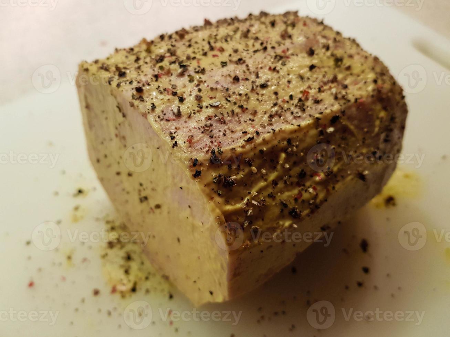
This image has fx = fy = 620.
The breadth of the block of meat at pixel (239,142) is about 10.9 cm.
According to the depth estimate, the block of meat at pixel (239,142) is 23.6 cm from the camera.
